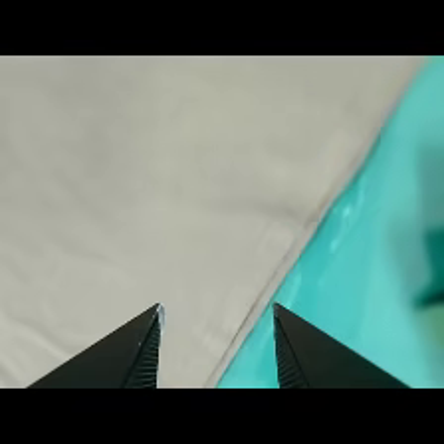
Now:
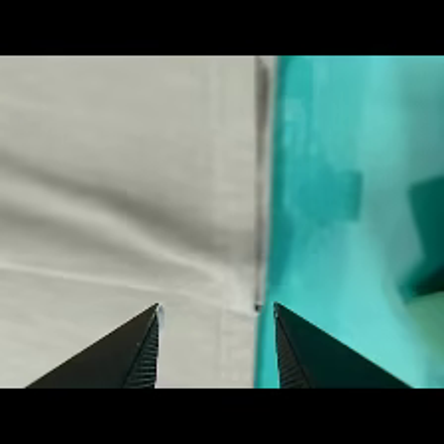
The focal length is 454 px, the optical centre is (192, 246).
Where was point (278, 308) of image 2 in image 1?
on the gripper
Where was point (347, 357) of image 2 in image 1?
on the gripper
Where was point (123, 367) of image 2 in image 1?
on the gripper
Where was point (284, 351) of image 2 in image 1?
on the gripper
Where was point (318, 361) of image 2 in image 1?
on the gripper
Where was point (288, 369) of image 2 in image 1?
on the gripper
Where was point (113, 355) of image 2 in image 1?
on the gripper
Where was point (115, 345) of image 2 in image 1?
on the gripper
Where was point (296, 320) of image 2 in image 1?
on the gripper
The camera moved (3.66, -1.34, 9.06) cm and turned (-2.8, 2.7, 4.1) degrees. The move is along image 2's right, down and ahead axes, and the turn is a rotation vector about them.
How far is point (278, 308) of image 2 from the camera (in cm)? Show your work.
In image 1: it moves with the camera, so can't triangulate
Estimated depth ≈ 19.0 cm
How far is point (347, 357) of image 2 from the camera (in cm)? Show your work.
In image 1: it moves with the camera, so can't triangulate
Estimated depth ≈ 14.2 cm
